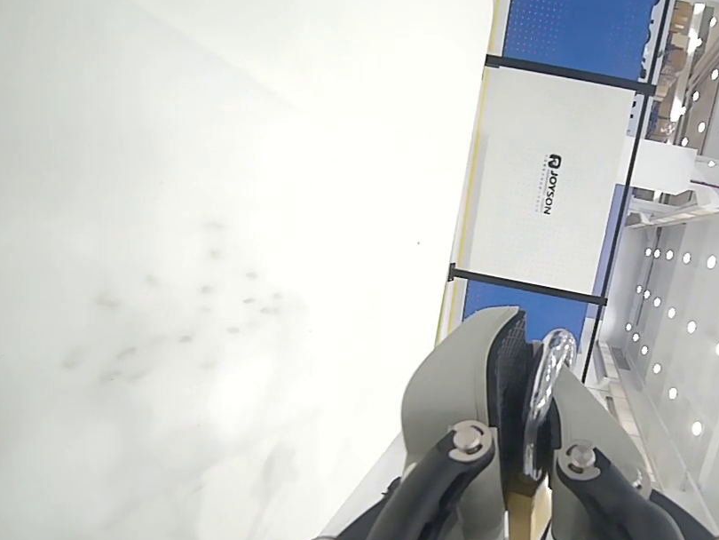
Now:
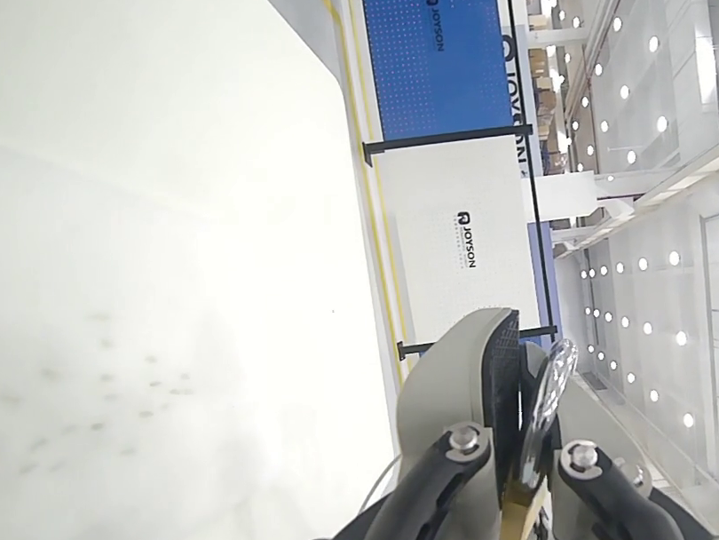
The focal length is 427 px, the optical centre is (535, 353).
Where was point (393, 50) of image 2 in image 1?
out of view
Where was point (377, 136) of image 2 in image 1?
[497, 49]
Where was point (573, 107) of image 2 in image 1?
[701, 75]
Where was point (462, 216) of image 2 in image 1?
[554, 159]
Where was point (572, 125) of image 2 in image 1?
[693, 95]
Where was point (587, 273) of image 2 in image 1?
[652, 251]
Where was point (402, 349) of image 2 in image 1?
[453, 271]
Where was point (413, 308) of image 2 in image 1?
[475, 238]
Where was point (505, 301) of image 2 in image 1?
[565, 257]
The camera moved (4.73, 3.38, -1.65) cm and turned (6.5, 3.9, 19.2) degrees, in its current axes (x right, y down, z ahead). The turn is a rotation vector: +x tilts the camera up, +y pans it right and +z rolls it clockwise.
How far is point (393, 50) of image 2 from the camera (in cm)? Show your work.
Match in image 1: out of view, so can't triangulate
Depth ≈ 243.4 cm
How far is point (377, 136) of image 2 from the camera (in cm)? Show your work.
Match in image 1: (497, 49)
Lens distortion: too large to triangulate
Depth ≈ 255.5 cm
